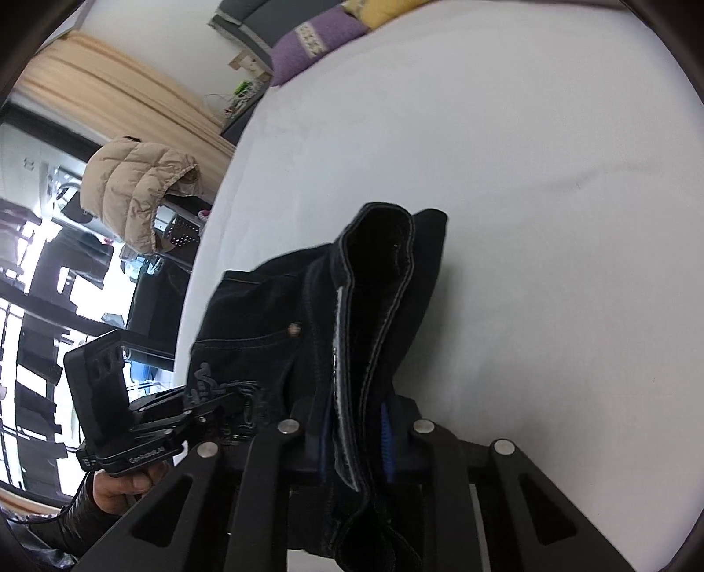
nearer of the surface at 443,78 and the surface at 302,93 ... surface at 443,78
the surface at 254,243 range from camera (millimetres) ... 357
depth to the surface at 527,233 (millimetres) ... 158
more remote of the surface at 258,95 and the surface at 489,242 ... surface at 258,95
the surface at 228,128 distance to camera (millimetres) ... 1346
